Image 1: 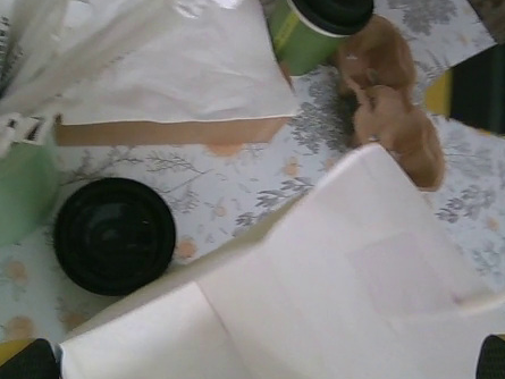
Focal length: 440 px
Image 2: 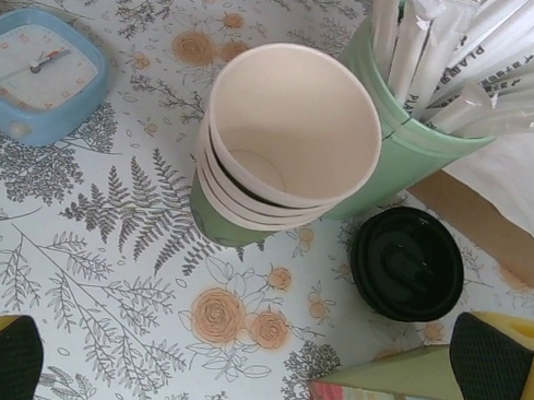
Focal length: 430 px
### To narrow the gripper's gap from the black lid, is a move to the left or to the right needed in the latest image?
Right.

